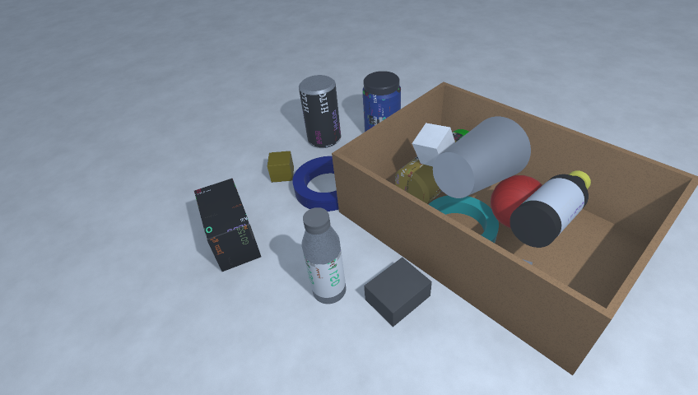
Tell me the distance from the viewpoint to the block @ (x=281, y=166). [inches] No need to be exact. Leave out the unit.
28
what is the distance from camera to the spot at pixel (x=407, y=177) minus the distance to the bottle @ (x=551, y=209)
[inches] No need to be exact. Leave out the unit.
7
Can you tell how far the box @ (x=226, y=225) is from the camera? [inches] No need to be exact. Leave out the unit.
22
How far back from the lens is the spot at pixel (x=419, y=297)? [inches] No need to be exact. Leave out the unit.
21
